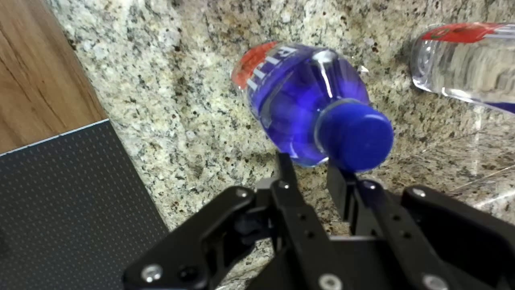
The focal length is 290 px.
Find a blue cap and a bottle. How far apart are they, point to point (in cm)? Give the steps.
Blue cap: pixel (355, 133), depth ≈ 12.4 cm
Bottle: pixel (464, 51), depth ≈ 25.1 cm
Offset across the image ≈ 15.4 cm
Depth offset = 25.1 - 12.4 = 12.7 cm
Straight-line distance = √(offset across the image² + depth offset²) = √(15.4² + 12.7²) = 20.0 cm
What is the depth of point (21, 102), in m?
1.011
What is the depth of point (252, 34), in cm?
27.4
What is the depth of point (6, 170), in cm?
108.2
